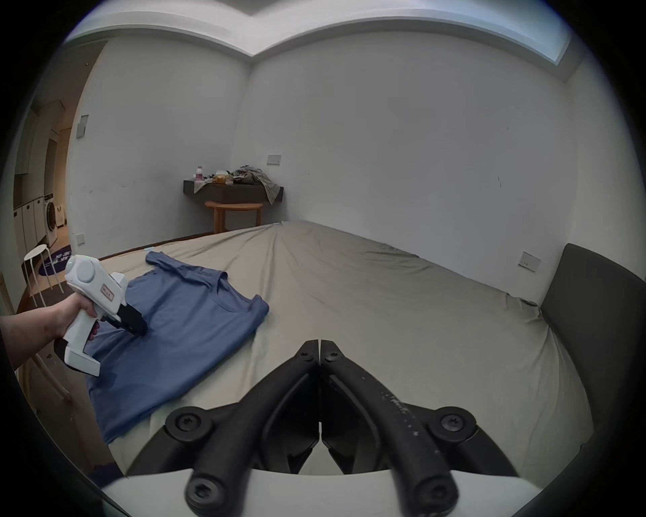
In the real scene, point x=334, y=136 and point x=417, y=386 are separated by 1.56 metres, point to point.
Along the optical axis, point x=178, y=149 is offset behind point x=346, y=127 by 0.21 metres.
Of the pair point x=417, y=386 and point x=429, y=357, the one farther out is point x=429, y=357.
